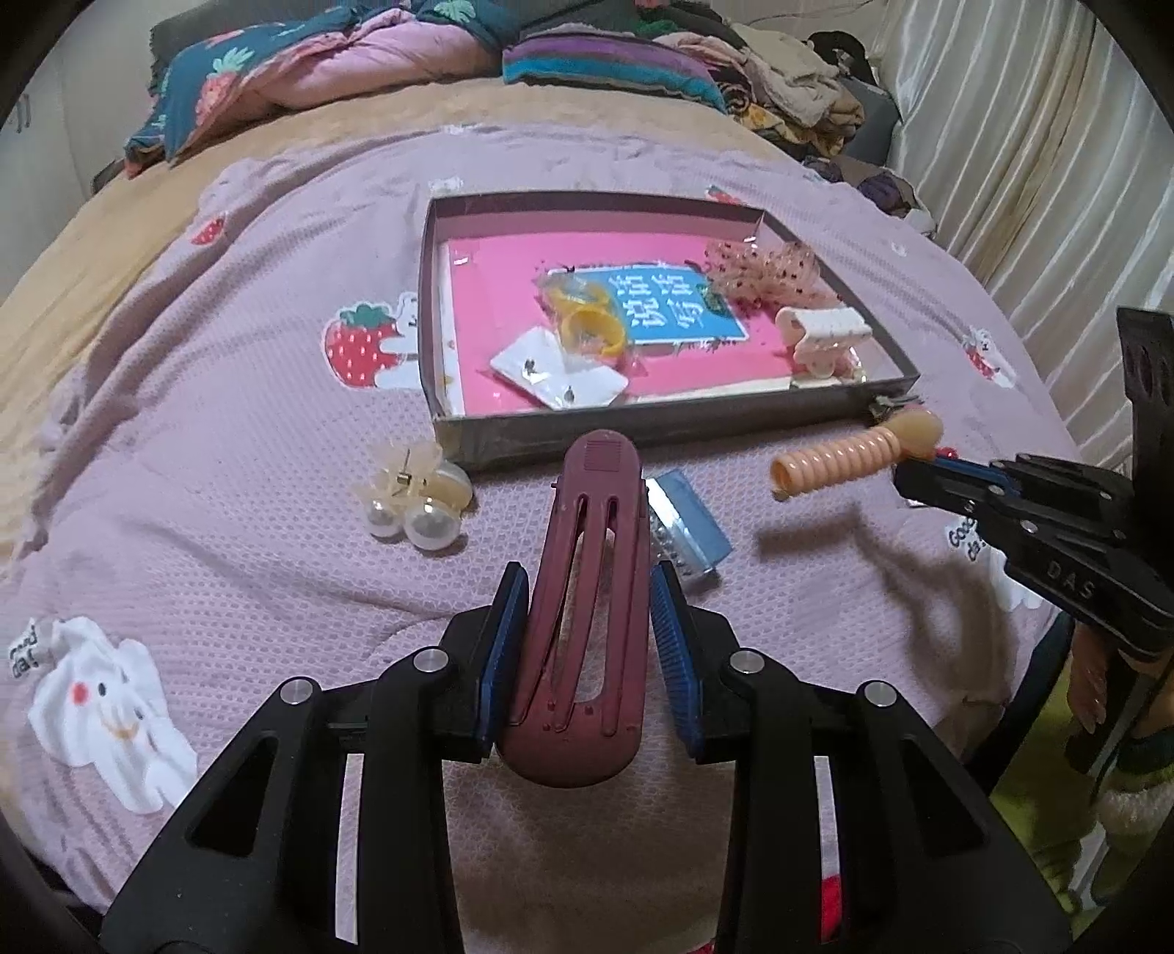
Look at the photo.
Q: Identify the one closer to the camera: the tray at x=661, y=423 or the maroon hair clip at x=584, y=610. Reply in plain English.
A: Should be the maroon hair clip.
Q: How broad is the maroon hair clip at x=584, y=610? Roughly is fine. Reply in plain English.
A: About 3 centimeters across.
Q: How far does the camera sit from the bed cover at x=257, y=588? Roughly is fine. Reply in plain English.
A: It's 15 centimeters away.
